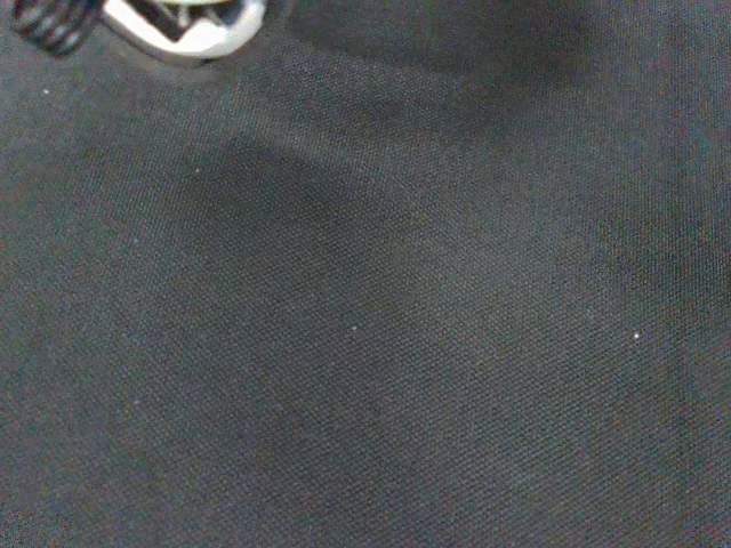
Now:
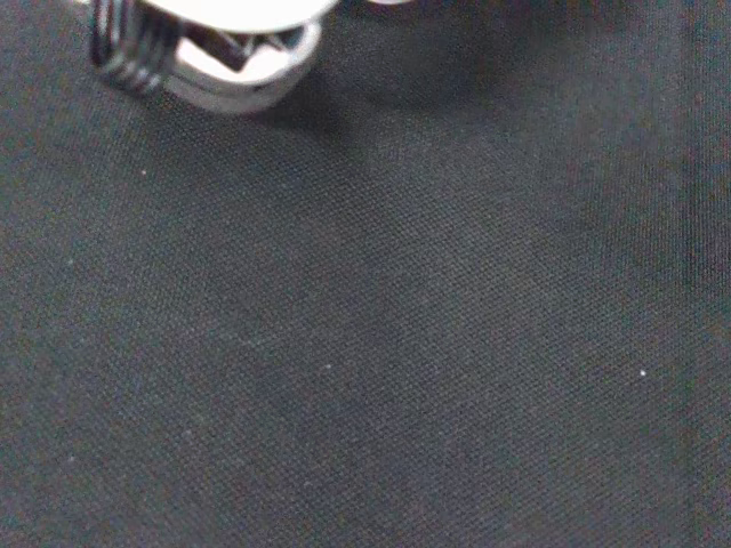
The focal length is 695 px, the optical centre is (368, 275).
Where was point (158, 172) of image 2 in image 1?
[211, 168]
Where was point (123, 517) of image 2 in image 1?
[185, 456]
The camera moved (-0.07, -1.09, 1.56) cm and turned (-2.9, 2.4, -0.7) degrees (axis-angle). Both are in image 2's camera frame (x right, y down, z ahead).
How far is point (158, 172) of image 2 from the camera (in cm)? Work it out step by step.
Match in image 1: (211, 168)
Lens distortion: small
With the camera's turn undone = (211, 168) rotated by (2.9, -2.4, 0.7) degrees = (180, 128)
Disparity in y = 128 − 172 = -44 px
Pixels from centre = 128 − 275 = -147 px
Depth = (focal length × move down − pixels from centre × move ahead) / disparity = (695 × (-1.09) − (-147) × 1.56) / (-44) = (-757.55 − (-229.32)) / (-44) = -528.23 / (-44) = 12.0 cm
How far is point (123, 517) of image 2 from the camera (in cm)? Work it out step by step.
Match in image 1: (185, 456)
Lens distortion: small
With the camera's turn undone = (185, 456) rotated by (2.9, -2.4, 0.7) degrees = (154, 418)
Disparity in y = 418 − 517 = -99 px
Pixels from centre = 418 − 275 = 143 px
Depth = (focal length × move down − pixels from centre × move ahead) / disparity = (695 × (-1.09) − 143 × 1.56) / (-99) = (-757.55 − 223.08) / (-99) = -980.63 / (-99) = 9.9 cm
